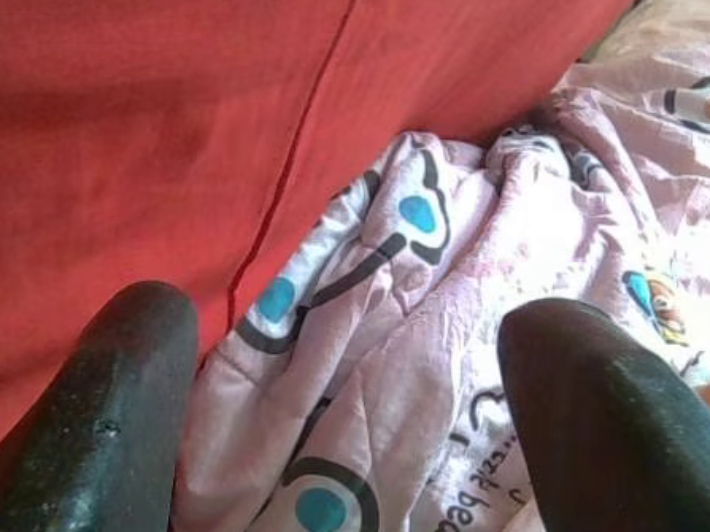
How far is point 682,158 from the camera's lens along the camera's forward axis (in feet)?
2.193

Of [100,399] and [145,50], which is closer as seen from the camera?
[100,399]

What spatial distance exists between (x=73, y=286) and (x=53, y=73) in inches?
2.20

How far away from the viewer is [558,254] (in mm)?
442

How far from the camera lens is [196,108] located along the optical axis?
0.134 metres

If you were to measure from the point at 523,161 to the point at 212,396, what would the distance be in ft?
1.017

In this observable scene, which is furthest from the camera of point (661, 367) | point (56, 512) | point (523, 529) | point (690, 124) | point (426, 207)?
point (690, 124)

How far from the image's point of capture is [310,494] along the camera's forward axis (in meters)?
0.351

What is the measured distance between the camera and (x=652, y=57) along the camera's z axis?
0.813 m

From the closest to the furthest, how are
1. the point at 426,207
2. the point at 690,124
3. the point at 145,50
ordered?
the point at 145,50 → the point at 426,207 → the point at 690,124

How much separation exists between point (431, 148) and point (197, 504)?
10.97 inches

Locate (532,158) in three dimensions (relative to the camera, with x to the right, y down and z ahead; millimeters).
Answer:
(140, -86, 527)

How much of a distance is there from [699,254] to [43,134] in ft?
1.869

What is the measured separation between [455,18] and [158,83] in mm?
170

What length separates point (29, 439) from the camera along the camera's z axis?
0.061 metres

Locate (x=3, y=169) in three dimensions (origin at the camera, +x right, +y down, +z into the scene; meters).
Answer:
(-0.057, -0.016, 0.100)

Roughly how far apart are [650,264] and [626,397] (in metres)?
0.460

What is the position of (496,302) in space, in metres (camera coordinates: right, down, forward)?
(0.084, 0.022, 0.395)

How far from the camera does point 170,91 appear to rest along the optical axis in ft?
0.405

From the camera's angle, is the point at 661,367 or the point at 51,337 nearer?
the point at 661,367

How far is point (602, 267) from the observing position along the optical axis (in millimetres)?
452

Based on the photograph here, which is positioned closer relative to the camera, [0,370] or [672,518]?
[672,518]

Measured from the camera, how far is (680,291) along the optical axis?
19.79 inches
